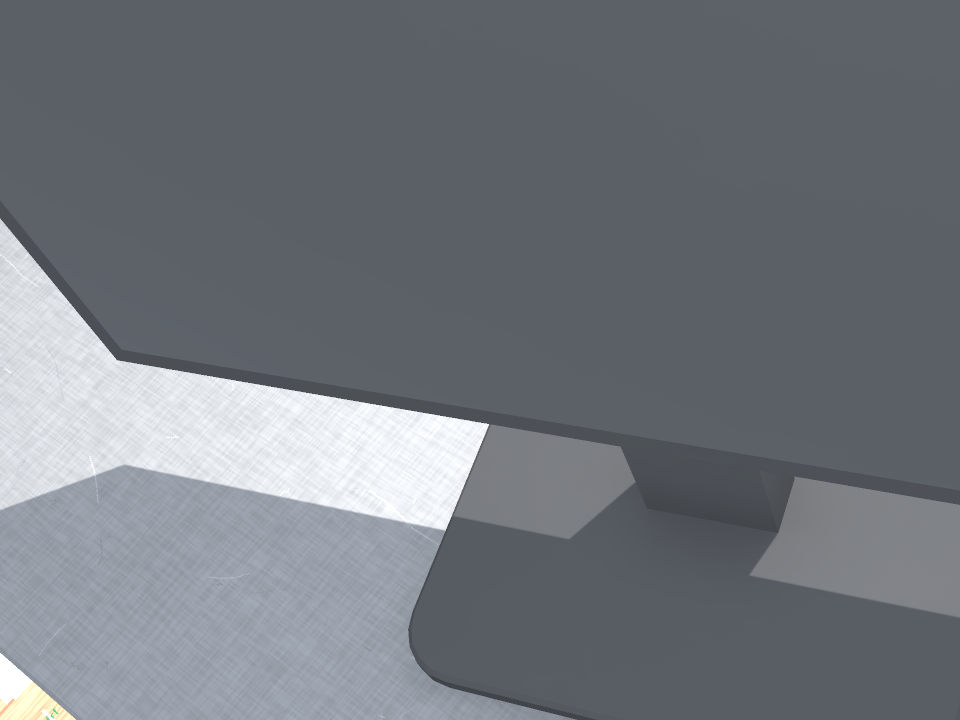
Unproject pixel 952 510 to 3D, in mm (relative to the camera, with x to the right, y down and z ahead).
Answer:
(181, 58, 625)

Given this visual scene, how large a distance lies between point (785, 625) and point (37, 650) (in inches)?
13.04

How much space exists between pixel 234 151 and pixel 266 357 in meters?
0.139

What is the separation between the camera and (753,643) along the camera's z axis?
0.618 m

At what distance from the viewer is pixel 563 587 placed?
0.655 meters

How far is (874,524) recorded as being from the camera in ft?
2.071

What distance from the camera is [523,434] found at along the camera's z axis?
0.703 metres

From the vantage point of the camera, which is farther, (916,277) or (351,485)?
(351,485)

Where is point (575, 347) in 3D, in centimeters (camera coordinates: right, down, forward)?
(3.2, -0.4, 55.4)

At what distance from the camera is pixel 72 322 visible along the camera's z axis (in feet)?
2.744

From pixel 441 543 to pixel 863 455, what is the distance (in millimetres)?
205

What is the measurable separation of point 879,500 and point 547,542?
13.4 centimetres

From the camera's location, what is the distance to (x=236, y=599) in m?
0.710

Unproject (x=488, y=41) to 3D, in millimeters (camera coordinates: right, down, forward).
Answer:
(2, -85, 434)

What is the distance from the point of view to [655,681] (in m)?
0.621

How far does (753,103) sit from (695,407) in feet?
0.540

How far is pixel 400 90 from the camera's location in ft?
1.530

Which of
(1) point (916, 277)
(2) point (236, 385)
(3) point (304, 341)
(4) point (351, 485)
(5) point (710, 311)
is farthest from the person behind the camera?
(2) point (236, 385)

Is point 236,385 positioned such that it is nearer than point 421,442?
No

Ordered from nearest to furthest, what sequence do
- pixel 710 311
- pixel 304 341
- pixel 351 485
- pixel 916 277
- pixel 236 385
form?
pixel 916 277
pixel 710 311
pixel 304 341
pixel 351 485
pixel 236 385

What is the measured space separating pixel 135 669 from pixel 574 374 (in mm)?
260

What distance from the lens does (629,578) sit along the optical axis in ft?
2.129

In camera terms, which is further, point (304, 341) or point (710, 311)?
point (304, 341)
